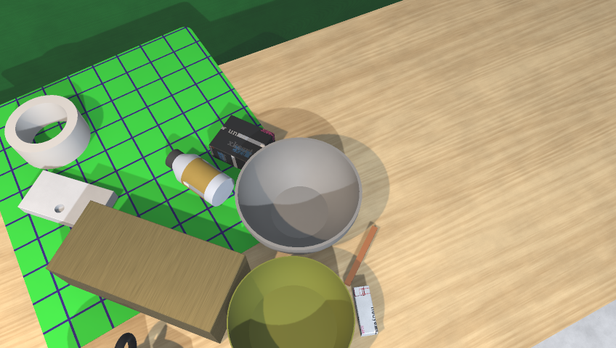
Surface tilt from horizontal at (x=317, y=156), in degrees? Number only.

66

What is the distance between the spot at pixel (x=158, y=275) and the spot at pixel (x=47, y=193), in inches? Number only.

10

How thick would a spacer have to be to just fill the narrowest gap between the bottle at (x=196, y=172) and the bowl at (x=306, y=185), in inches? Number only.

1

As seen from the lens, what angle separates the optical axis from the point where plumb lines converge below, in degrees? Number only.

30

